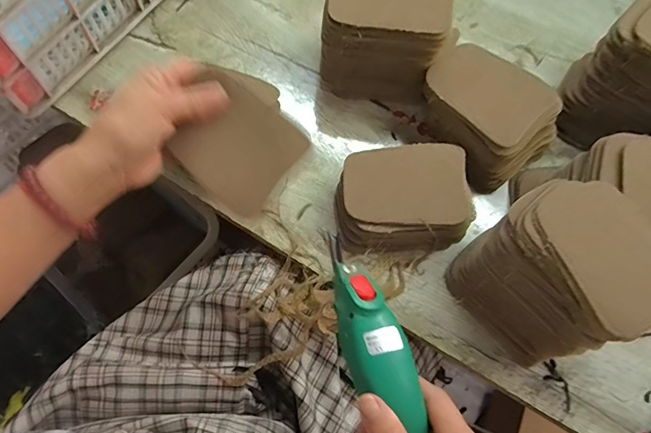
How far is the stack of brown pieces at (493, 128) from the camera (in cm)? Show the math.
Opposite edges: (447, 49), (533, 161)
True size: about 15.3 cm
Size in the image = sqrt((533 - 447)^2 + (161 - 49)^2) = 141 px
Focal length: about 410 px
Depth = focal length * true size / size in the image = 410 * 15.3 / 141 = 44.5 cm
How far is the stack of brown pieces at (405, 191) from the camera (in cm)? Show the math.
Opposite edges: (333, 201), (473, 202)
True size: about 14.5 cm
Size in the image = sqrt((473 - 333)^2 + (202 - 201)^2) = 140 px
Depth = focal length * true size / size in the image = 410 * 14.5 / 140 = 42.5 cm
